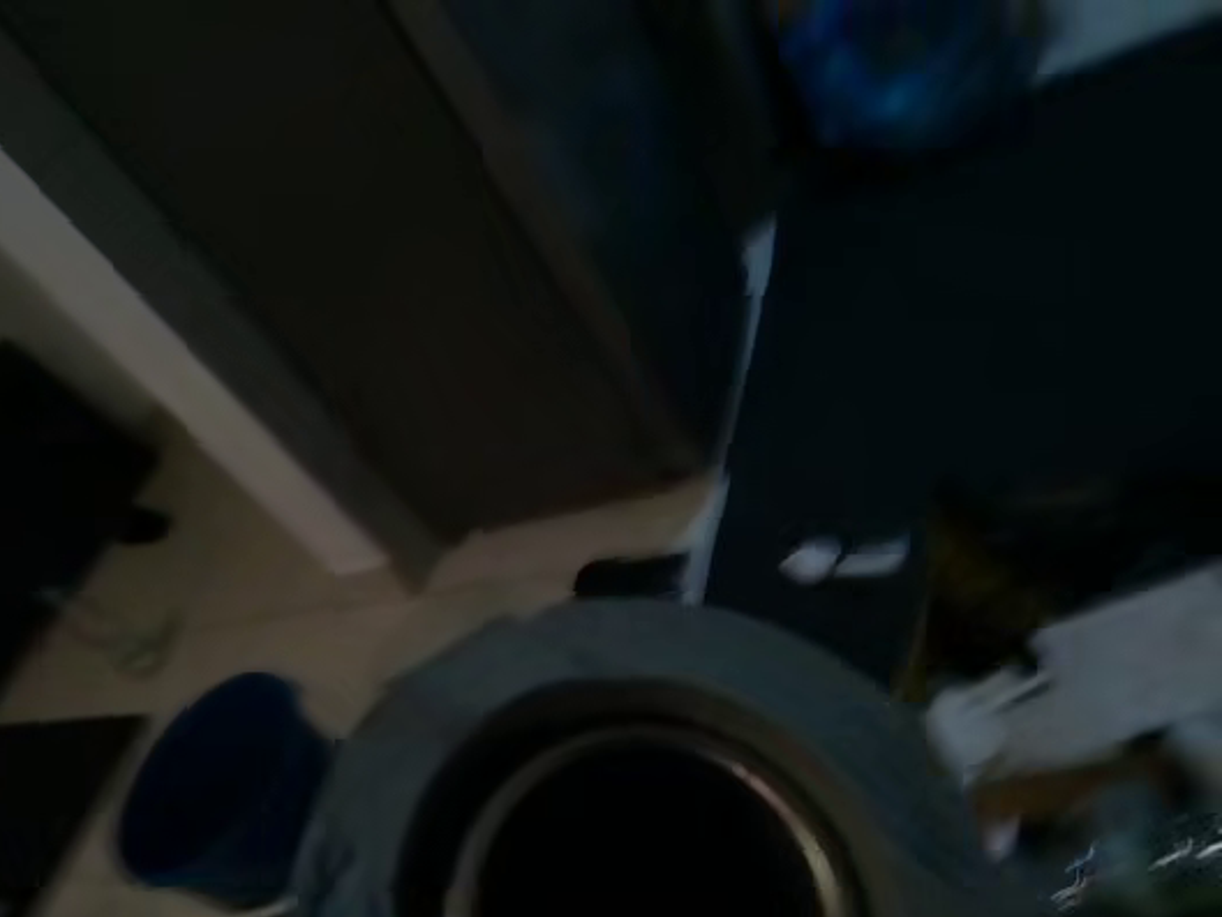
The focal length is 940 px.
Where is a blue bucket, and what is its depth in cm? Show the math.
Location: (192, 830)
Opposite edges: (192, 889), (262, 674)
Span in the image = √((262 − 192)² + (889 − 674)²) = 226 px
Physical span ≈ 24.2 cm
Depth = focal length × physical span ÷ span in the image = 940 × 24.2 ÷ 226 = 100.7 cm
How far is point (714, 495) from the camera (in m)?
1.191
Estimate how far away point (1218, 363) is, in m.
0.912
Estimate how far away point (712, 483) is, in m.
1.211
